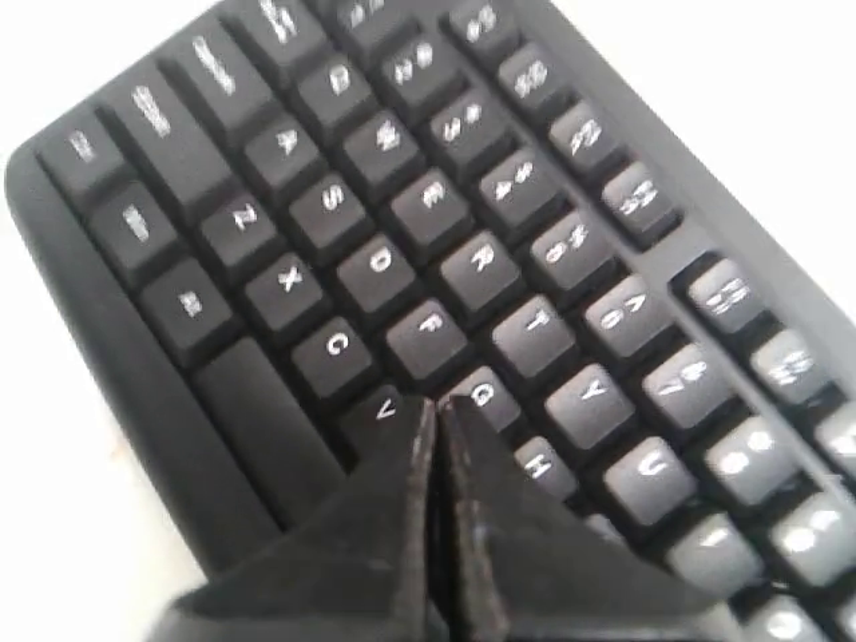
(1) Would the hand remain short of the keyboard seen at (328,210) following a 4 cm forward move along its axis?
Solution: yes
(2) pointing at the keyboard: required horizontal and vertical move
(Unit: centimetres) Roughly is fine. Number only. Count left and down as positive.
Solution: [2, -4]
